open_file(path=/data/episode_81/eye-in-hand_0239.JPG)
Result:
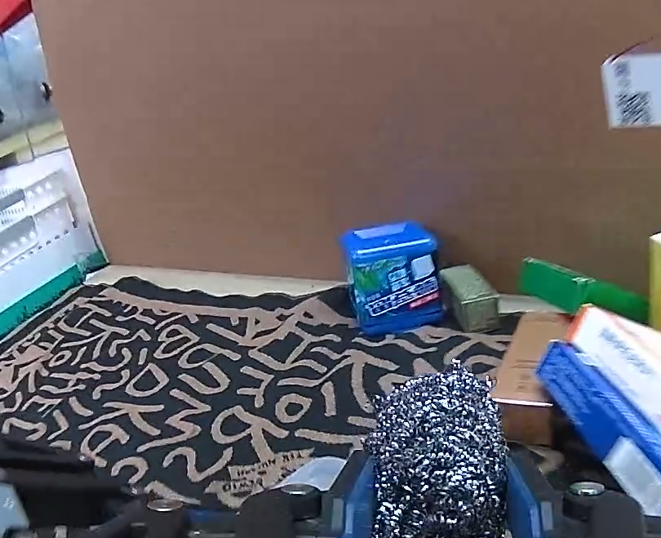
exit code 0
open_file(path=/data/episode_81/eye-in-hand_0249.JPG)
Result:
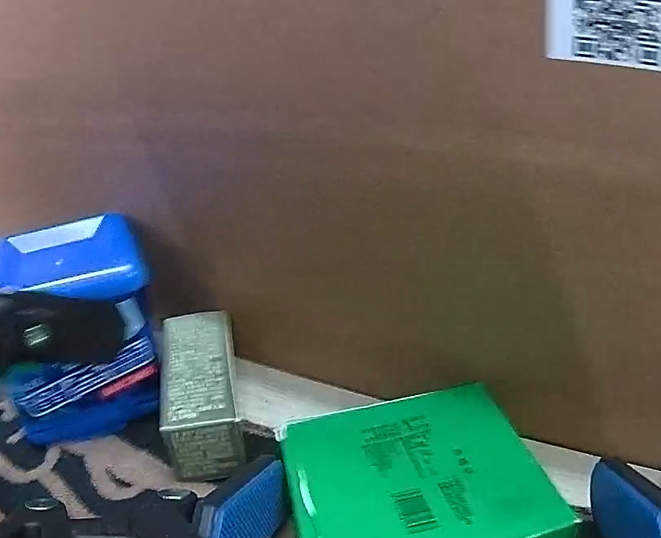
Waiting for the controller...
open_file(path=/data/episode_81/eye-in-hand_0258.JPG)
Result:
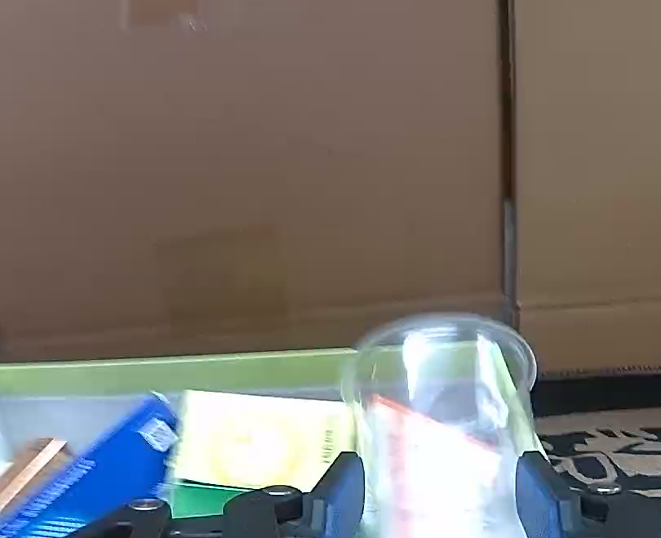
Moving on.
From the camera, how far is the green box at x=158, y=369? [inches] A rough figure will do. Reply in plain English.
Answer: About 11 in from the camera.
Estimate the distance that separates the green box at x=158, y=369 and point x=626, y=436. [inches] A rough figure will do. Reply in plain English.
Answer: About 10 in apart.
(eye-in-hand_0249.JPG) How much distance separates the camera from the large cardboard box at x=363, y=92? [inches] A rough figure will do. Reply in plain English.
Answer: About 6 in from the camera.
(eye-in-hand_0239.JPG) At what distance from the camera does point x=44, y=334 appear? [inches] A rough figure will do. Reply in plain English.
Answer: 21 in or so.
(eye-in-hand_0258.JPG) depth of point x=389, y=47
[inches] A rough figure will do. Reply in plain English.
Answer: The depth is 11 in.
